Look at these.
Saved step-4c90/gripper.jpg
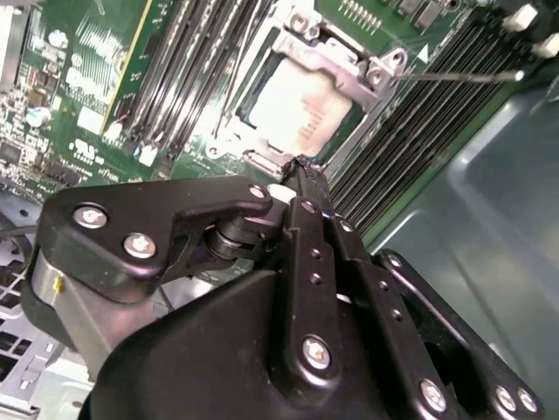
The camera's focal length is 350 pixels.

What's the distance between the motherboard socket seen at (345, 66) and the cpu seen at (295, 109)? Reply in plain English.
Straight-line distance, the motherboard socket seen at (345, 66) to the cpu seen at (295, 109): 3.2 cm.
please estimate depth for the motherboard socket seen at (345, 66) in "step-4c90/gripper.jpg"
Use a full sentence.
The image puts the motherboard socket seen at (345, 66) in "step-4c90/gripper.jpg" at a depth of 16.5 cm.
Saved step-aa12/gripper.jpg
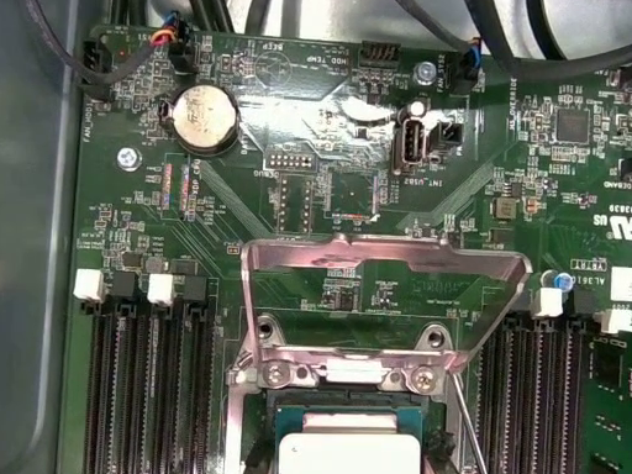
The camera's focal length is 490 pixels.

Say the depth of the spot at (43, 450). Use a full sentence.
The image puts the spot at (43, 450) at a depth of 14.5 cm.
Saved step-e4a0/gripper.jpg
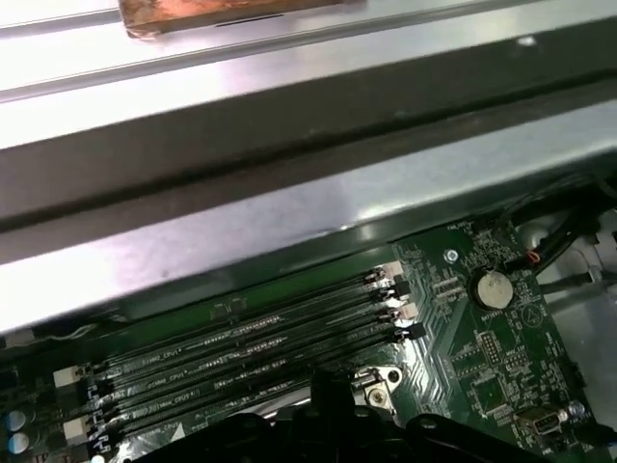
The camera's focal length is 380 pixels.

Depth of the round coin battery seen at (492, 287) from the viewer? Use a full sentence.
The scene depth at the round coin battery seen at (492, 287) is 20.0 cm.
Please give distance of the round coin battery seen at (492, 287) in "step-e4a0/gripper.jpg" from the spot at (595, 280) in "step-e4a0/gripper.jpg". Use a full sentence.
Measured in 3D, the distance from the round coin battery seen at (492, 287) in "step-e4a0/gripper.jpg" to the spot at (595, 280) in "step-e4a0/gripper.jpg" is 8.1 cm.
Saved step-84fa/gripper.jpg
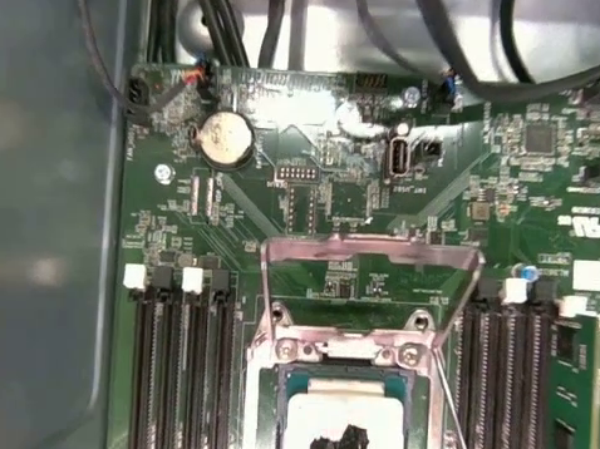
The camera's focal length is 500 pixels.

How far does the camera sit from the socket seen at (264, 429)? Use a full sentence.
The socket seen at (264, 429) sits 18.6 cm from the camera.
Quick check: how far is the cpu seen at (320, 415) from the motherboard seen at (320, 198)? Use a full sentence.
The 3D distance between the cpu seen at (320, 415) and the motherboard seen at (320, 198) comes to 8.2 cm.
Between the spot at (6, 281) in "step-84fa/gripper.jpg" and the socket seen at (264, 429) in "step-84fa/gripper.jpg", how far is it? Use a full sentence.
The socket seen at (264, 429) in "step-84fa/gripper.jpg" and the spot at (6, 281) in "step-84fa/gripper.jpg" are 10.6 cm apart.
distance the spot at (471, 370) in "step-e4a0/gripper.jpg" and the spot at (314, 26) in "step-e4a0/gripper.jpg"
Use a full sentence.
Measured in 3D, the distance from the spot at (471, 370) in "step-e4a0/gripper.jpg" to the spot at (314, 26) in "step-e4a0/gripper.jpg" is 22.9 cm.
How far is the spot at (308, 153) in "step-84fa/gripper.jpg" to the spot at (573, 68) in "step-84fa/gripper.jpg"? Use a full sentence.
Going straight from the spot at (308, 153) in "step-84fa/gripper.jpg" to the spot at (573, 68) in "step-84fa/gripper.jpg" covers 12.1 cm.
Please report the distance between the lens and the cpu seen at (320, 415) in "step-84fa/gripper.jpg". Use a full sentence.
The camera is separated from the cpu seen at (320, 415) in "step-84fa/gripper.jpg" by 18.0 cm.
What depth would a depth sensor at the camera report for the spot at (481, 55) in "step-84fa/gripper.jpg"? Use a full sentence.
The range from the camera to the spot at (481, 55) in "step-84fa/gripper.jpg" is 21.5 cm.
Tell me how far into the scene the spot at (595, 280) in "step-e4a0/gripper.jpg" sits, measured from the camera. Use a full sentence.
Along the camera's viewing axis, the spot at (595, 280) in "step-e4a0/gripper.jpg" is 22.8 cm out.
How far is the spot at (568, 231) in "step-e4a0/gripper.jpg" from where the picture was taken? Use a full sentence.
The z-distance from the camera to the spot at (568, 231) in "step-e4a0/gripper.jpg" is 22.8 cm.
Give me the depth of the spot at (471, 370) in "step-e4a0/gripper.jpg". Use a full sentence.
The estimated depth of the spot at (471, 370) in "step-e4a0/gripper.jpg" from the camera is 19.5 cm.
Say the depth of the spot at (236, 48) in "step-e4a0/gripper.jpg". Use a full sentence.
The spot at (236, 48) in "step-e4a0/gripper.jpg" has a depth from the camera of 23.9 cm.
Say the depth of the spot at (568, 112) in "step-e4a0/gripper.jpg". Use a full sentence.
The distance between the lens and the spot at (568, 112) in "step-e4a0/gripper.jpg" is 5.1 cm.
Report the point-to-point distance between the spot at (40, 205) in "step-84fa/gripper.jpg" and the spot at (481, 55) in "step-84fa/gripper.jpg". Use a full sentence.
Going straight from the spot at (40, 205) in "step-84fa/gripper.jpg" to the spot at (481, 55) in "step-84fa/gripper.jpg" covers 18.0 cm.
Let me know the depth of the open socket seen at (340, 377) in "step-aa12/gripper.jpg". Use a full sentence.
As far as I can tell, the open socket seen at (340, 377) in "step-aa12/gripper.jpg" is 14.9 cm from the camera.
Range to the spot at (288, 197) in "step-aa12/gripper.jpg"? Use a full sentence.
Measured from the camera, the spot at (288, 197) in "step-aa12/gripper.jpg" is 16.1 cm away.
